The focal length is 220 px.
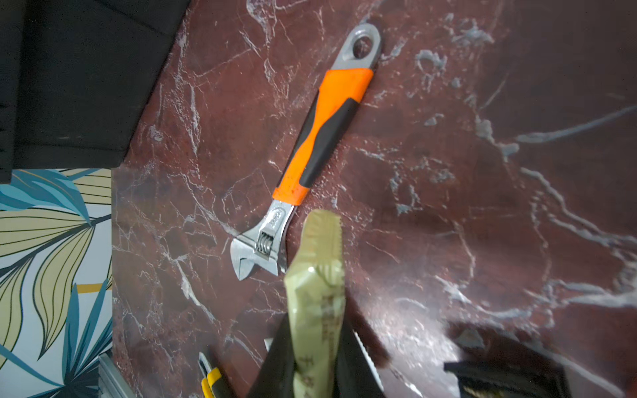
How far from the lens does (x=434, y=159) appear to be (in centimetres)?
12.6

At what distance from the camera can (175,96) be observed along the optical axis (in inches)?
9.91

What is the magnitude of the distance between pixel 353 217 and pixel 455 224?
0.059 metres

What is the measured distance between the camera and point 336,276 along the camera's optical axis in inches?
2.54

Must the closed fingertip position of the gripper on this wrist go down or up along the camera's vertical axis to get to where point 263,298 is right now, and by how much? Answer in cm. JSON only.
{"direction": "down", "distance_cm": 3.7}

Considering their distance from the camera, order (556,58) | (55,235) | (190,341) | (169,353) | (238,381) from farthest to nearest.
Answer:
(55,235) > (169,353) > (190,341) > (238,381) > (556,58)

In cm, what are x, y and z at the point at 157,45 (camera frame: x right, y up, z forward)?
(-16.3, 14.8, 23.5)

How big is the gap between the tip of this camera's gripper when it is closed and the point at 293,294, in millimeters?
39

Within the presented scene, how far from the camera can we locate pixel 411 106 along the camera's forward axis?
0.130m

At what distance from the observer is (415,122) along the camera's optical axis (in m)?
0.130

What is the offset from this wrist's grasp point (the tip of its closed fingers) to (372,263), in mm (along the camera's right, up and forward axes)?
(39, 9, 54)

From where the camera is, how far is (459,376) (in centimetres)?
11.2

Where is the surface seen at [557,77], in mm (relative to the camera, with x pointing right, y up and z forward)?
(109, 49, 99)

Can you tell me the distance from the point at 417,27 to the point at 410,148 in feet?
0.204

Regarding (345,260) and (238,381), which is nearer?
(345,260)

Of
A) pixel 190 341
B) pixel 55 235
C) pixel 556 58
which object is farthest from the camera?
pixel 55 235

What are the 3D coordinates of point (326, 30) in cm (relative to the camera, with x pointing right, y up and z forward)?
(0.9, 10.6, 15.4)

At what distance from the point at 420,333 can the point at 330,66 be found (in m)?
0.171

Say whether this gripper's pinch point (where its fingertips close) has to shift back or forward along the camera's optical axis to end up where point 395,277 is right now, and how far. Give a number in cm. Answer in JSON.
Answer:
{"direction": "forward", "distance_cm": 4.7}

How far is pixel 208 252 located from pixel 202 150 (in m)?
0.102

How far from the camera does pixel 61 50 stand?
194mm

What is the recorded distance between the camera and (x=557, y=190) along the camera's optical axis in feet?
0.334

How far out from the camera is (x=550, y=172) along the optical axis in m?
0.103

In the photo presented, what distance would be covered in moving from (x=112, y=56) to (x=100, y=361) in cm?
55.6

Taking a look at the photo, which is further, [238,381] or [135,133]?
[135,133]

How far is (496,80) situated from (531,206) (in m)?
0.059

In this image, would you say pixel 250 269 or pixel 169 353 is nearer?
pixel 250 269
